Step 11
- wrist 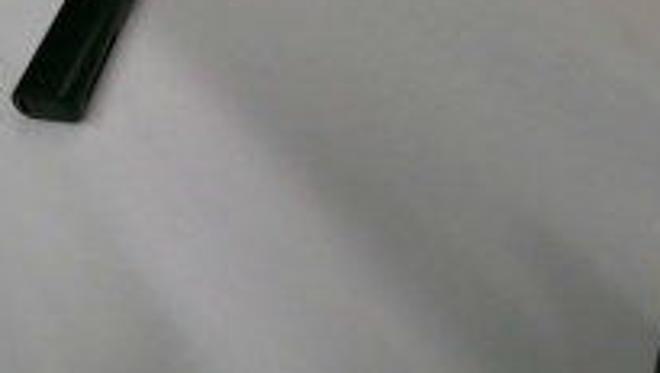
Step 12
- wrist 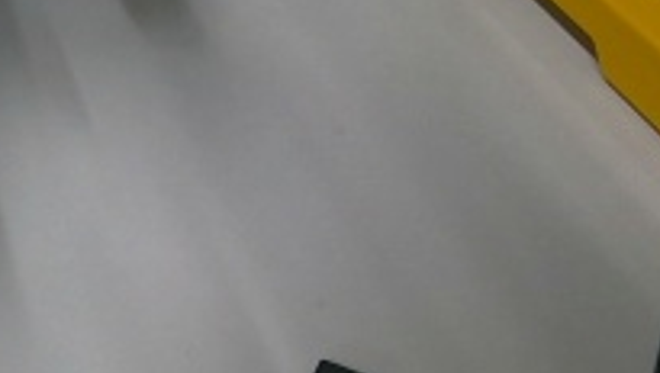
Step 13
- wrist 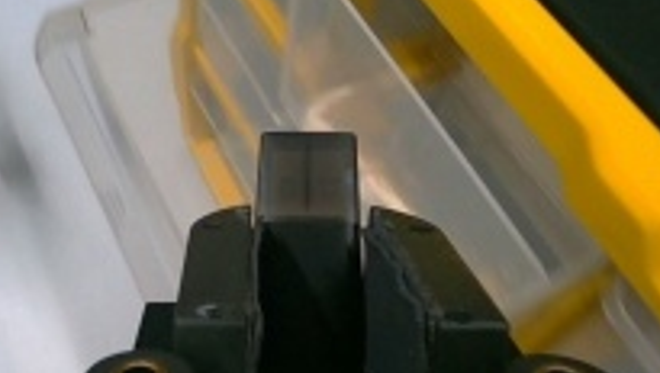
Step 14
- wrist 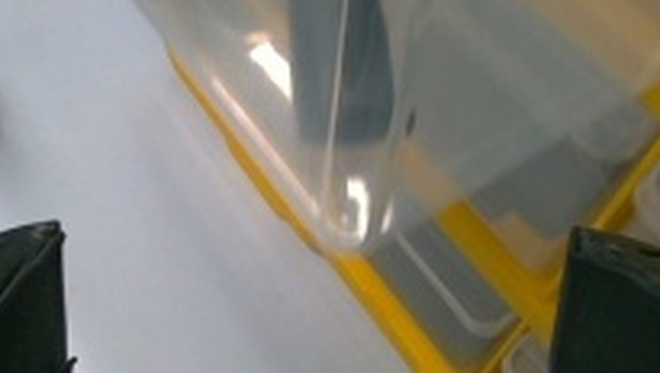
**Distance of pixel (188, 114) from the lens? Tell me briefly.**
40.9 centimeters, roughly.

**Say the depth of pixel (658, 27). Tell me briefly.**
The camera is 12.6 centimeters from pixel (658, 27).

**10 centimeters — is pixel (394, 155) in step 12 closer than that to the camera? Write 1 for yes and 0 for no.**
0

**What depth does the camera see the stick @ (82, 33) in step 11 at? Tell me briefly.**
Estimated at 18.2 centimeters.

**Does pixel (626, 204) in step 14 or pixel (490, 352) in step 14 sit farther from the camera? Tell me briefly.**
pixel (490, 352) in step 14

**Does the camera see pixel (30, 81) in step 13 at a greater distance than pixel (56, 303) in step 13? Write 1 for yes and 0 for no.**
1

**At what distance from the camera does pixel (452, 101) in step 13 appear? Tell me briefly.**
Depth: 29.8 centimeters.

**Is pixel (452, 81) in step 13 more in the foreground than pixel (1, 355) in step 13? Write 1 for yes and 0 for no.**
1

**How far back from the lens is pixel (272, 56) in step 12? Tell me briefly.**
Roughly 24.0 centimeters from the viewpoint.

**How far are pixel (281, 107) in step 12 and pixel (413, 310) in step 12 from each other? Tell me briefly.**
I'd say 8.0 centimeters.

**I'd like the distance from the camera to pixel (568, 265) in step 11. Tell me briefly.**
It's about 15.4 centimeters away.

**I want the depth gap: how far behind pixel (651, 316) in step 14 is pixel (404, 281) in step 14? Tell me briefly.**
By about 22.3 centimeters.

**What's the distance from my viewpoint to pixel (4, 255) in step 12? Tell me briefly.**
It's about 19.5 centimeters away.

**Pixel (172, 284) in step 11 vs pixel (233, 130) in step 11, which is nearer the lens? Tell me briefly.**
Should be pixel (172, 284) in step 11.

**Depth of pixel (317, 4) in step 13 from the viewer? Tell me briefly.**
It's 20.6 centimeters away.

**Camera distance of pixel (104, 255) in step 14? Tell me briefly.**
Looks like 35.2 centimeters.

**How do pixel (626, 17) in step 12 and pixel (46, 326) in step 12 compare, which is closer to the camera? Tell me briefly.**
I'd say pixel (46, 326) in step 12.

